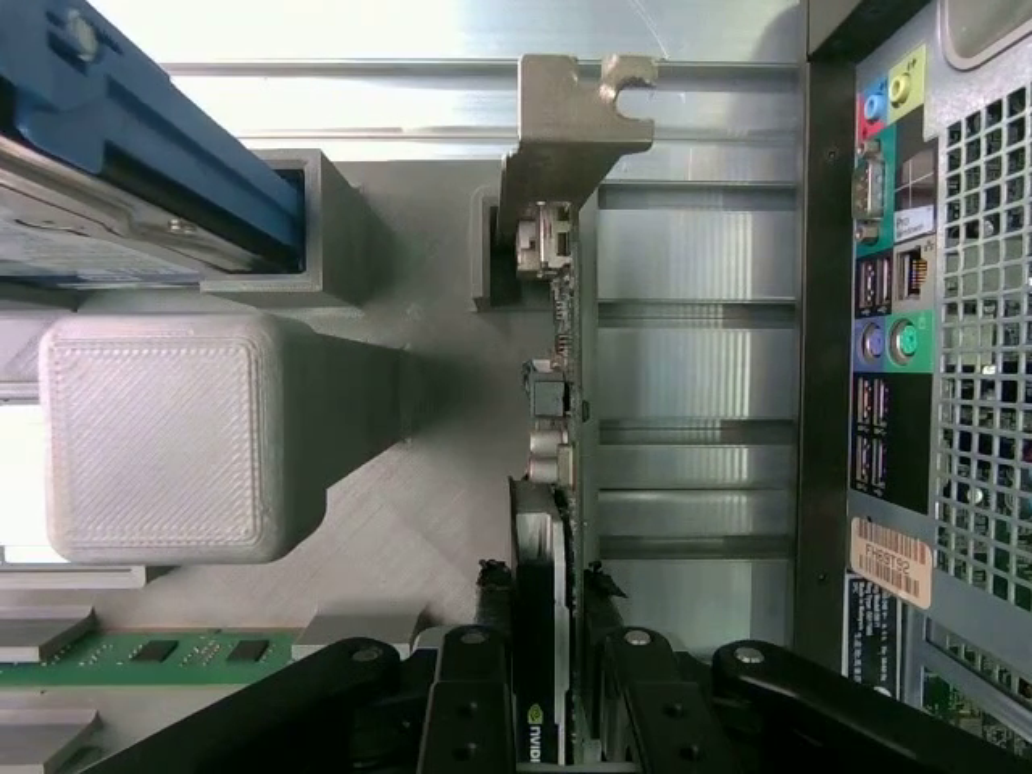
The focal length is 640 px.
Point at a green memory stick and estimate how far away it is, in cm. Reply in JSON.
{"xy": [162, 655], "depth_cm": 19.8}
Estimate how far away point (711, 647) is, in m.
0.22
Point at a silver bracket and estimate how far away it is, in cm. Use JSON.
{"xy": [566, 139], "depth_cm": 10.3}
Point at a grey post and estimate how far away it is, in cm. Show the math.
Location: (152, 436)
Edge pixels: (225, 313), (230, 563)
Apparent size = √((230 − 225)² + (563 − 313)²) = 250 px
Actual size ≈ 2.8 cm
Distance = focal length × actual size / apparent size = 640 × 2.8 / 250 = 7.2 cm
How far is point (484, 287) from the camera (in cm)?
17.0
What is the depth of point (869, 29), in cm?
17.7
